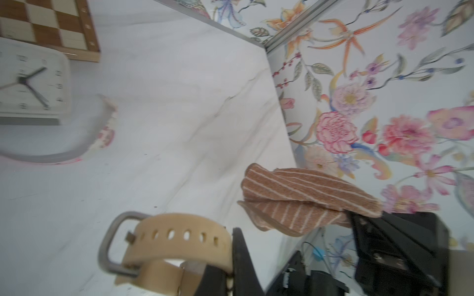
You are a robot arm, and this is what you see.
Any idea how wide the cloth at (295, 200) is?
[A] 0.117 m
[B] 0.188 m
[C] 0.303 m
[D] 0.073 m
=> D
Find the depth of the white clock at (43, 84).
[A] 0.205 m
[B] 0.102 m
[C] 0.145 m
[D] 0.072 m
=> A
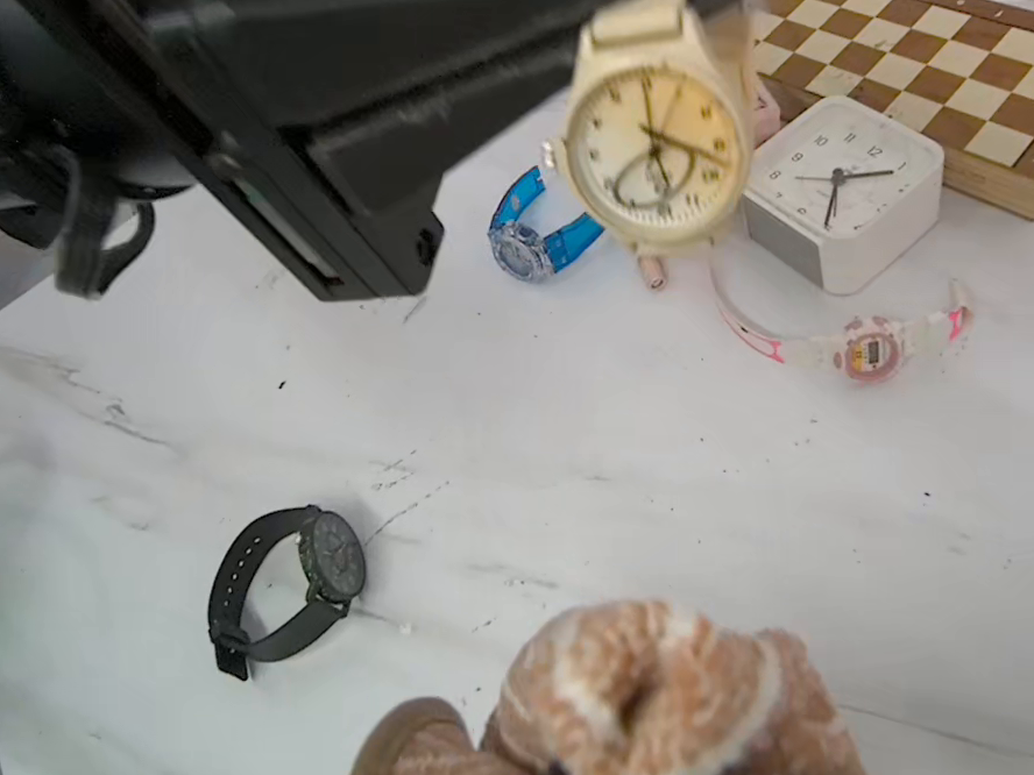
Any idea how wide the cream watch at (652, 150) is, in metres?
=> 0.028 m
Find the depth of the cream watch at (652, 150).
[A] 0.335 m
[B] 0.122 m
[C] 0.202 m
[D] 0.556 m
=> B
